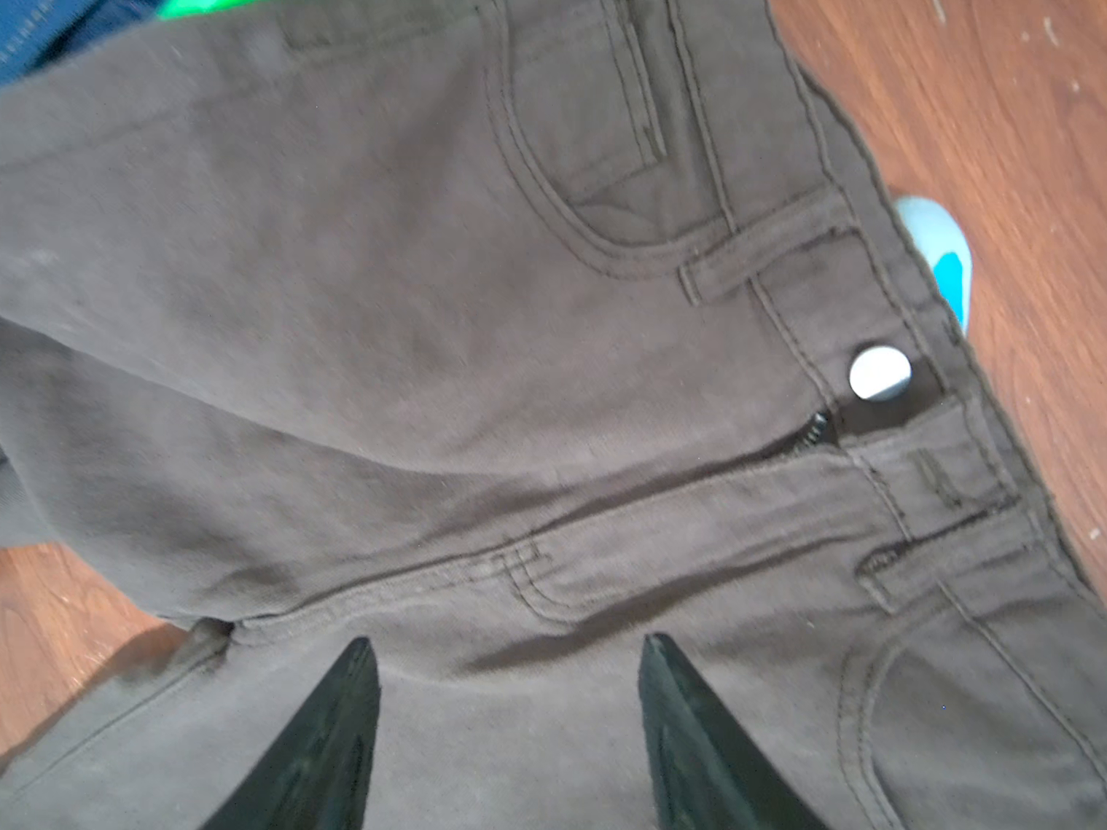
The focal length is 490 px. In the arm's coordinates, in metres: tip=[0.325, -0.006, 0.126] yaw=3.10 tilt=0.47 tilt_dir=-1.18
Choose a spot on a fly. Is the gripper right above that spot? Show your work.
Fly: pixel (595, 498)
Where the gripper would land: (577, 517)
Gap right in the image ≈ 0.008 m
Gap up in the image ≈ 0.008 m
Image right, in the arm's axes = (cos(yaw), sin(yaw)) = (cos(3.10), sin(3.10)) = (-0.999, 0.042)
Image up, in the arm's axes = (-sin(yaw), cos(yaw)) = (-0.042, -0.999)
Move = gap right × image right + gap up × image up = 0.008 × (-0.999, 0.042) + 0.008 × (-0.042, -0.999) = (-0.008, -0.008) m
Goal = tip + move = (0.325, -0.006) + (-0.008, -0.008) = (0.317, -0.014) m
Length of the move = √((-0.008)² + (-0.008)²) = 0.011 m
Lined up (within 0.02 m)? 0.011 < 0.02, so yes
